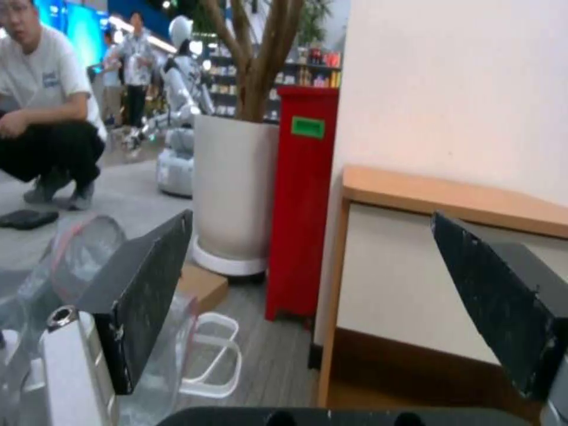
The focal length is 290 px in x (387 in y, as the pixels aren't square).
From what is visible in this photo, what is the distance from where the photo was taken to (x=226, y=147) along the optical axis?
0.987 metres

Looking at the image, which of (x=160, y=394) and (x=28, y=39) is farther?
(x=28, y=39)

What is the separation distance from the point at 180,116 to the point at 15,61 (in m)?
0.866

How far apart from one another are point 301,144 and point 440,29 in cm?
40.4

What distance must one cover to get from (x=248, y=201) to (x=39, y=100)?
136.9 cm

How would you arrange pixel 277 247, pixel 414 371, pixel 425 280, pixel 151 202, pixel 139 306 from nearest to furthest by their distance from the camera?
pixel 139 306 < pixel 425 280 < pixel 414 371 < pixel 277 247 < pixel 151 202

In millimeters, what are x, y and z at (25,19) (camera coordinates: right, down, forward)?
(-1232, -698, 1388)

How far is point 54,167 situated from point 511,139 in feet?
6.869

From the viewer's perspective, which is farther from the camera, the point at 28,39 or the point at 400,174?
the point at 28,39

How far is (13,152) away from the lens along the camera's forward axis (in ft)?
4.777

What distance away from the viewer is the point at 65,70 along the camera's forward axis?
152.1 centimetres

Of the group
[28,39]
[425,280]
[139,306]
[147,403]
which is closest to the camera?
[139,306]

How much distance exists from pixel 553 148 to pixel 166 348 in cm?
91.7

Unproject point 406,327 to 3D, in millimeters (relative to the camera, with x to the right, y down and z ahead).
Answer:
(180, 124, 419)

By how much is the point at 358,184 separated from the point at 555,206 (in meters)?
0.349

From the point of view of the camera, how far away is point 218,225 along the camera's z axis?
1.051 meters

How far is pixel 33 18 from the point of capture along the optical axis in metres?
1.429

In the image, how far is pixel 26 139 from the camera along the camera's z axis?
143.5 cm

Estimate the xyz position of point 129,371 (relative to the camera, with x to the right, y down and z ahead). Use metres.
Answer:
(-0.042, 0.033, 0.080)

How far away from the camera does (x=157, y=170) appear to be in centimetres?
219.1

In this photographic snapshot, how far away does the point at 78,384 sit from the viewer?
0.197 ft

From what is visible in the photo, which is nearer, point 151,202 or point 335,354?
point 335,354

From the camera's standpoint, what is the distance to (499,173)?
0.659 metres
